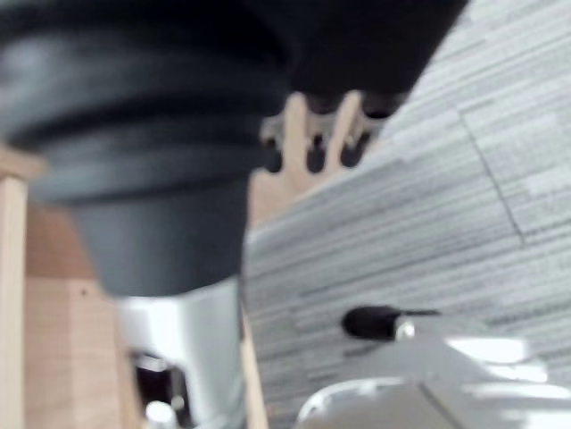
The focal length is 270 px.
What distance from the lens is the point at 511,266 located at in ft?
1.573

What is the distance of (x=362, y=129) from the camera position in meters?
0.135

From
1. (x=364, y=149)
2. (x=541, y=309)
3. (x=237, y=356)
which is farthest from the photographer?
(x=541, y=309)

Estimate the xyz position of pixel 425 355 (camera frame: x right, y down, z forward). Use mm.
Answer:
(84, 77, 155)

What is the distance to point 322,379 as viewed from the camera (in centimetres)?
56.3

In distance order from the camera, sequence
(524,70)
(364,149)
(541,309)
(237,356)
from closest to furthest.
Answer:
(237,356) < (364,149) < (541,309) < (524,70)

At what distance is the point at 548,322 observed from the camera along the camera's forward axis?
44.3cm

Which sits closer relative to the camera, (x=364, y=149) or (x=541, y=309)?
(x=364, y=149)

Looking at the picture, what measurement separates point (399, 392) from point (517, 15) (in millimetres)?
844

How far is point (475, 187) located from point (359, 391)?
571 mm

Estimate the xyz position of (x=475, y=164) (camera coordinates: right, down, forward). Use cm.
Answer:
(39.0, -11.6, 53.8)

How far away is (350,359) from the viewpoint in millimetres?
551

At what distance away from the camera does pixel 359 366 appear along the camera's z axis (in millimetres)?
133

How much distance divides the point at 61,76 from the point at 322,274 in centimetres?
60.2

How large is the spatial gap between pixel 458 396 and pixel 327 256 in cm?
53.7

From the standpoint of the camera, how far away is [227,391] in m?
0.085

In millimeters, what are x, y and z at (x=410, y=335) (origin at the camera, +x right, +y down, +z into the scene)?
(124, 107, 255)

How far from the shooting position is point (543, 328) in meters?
0.444

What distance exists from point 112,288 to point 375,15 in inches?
3.26

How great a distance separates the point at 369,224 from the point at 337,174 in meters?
0.144

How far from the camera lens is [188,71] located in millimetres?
42

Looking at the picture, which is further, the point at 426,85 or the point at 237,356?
the point at 426,85

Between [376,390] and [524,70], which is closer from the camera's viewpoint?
[376,390]
